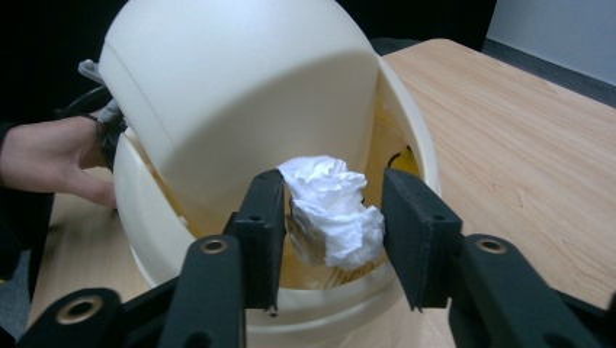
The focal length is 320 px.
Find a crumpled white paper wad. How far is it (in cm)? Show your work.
Location: (331, 208)
Opposite edges: (324, 155), (344, 268)
Size in pixels = √((344 − 324)² + (268 − 155)²) = 115 px
Real size ≈ 3.3 cm
Distance = focal length × real size / size in pixels = 320 × 3.3 / 115 = 9.2 cm
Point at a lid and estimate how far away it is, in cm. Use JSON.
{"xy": [238, 93], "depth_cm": 9.2}
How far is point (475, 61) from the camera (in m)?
0.446
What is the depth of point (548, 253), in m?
0.235
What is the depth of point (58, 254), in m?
0.302
